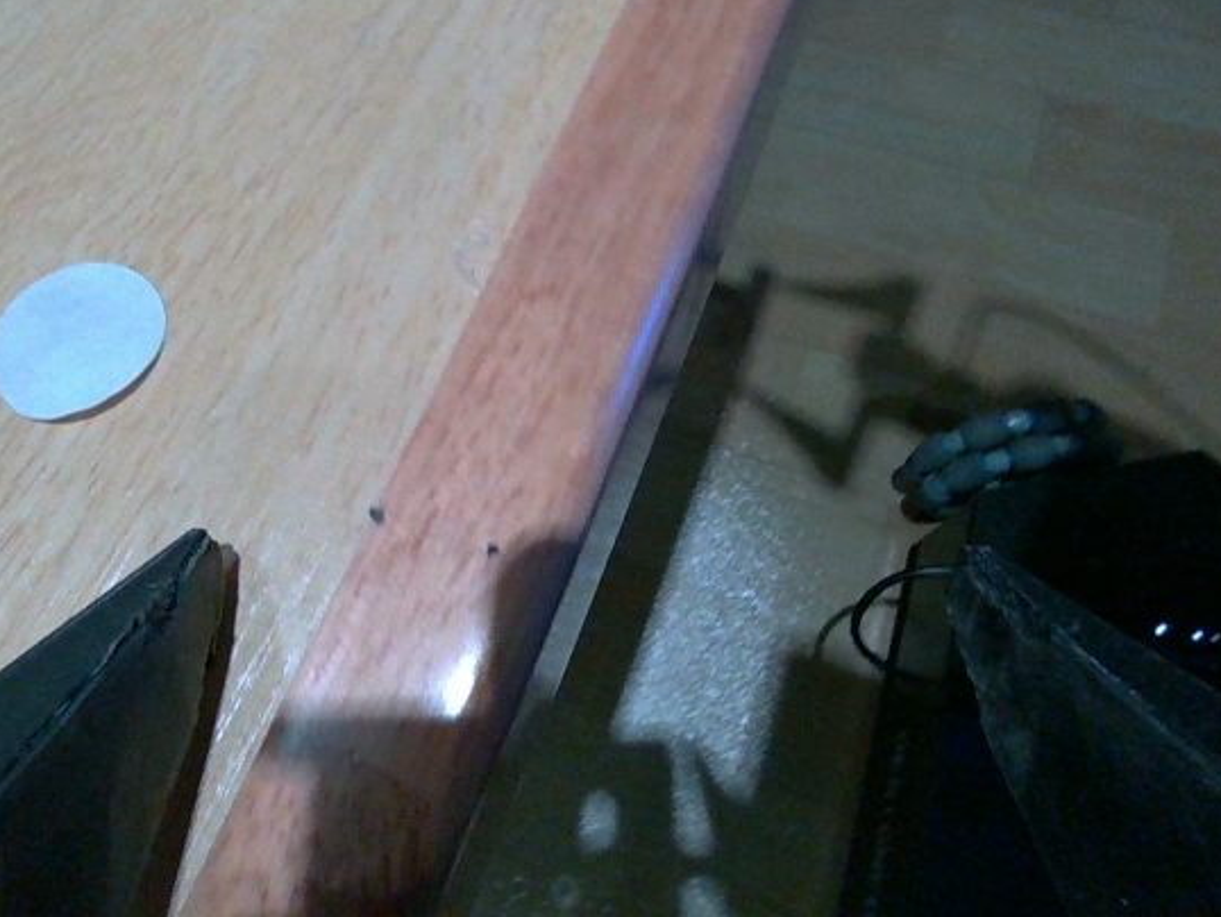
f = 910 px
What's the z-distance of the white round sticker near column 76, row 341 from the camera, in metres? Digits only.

0.126

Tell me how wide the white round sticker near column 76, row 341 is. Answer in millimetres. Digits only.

25

